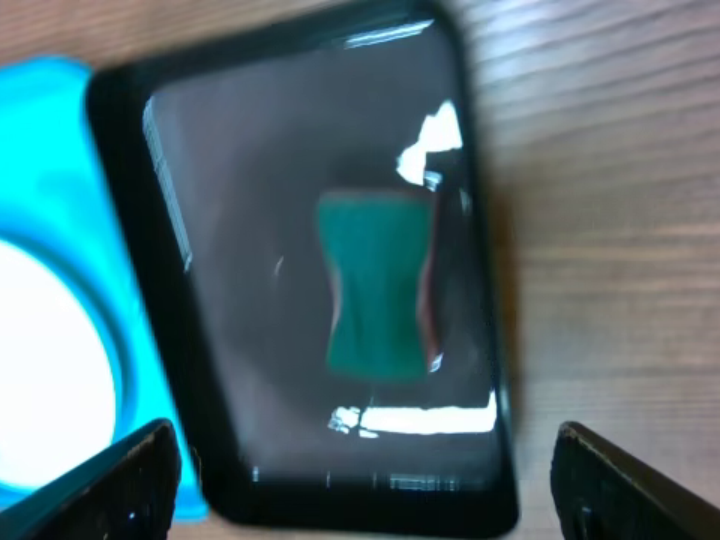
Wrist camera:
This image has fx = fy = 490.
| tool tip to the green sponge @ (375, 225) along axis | 5.8 inches |
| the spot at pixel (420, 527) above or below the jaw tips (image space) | below |
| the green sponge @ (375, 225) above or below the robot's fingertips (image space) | above |
